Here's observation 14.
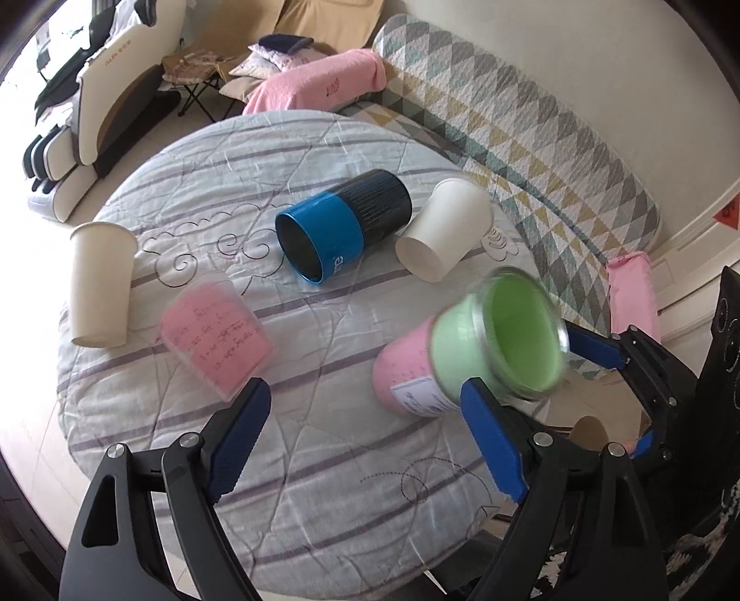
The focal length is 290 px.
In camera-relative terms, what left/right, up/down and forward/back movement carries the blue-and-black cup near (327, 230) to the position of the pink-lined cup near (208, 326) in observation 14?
67 mm left, 66 mm down, 44 mm back
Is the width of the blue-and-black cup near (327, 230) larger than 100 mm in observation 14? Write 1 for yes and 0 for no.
0
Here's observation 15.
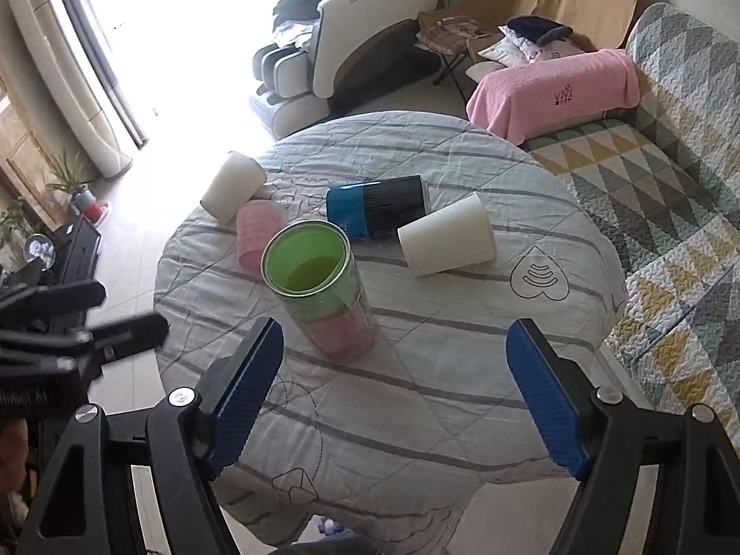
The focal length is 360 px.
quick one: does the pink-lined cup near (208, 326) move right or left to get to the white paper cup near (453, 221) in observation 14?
right
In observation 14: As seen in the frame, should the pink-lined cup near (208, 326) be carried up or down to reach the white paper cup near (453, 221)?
up
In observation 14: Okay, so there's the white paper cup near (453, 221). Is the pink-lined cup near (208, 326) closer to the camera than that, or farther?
closer
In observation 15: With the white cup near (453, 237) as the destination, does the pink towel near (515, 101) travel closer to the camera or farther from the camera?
closer
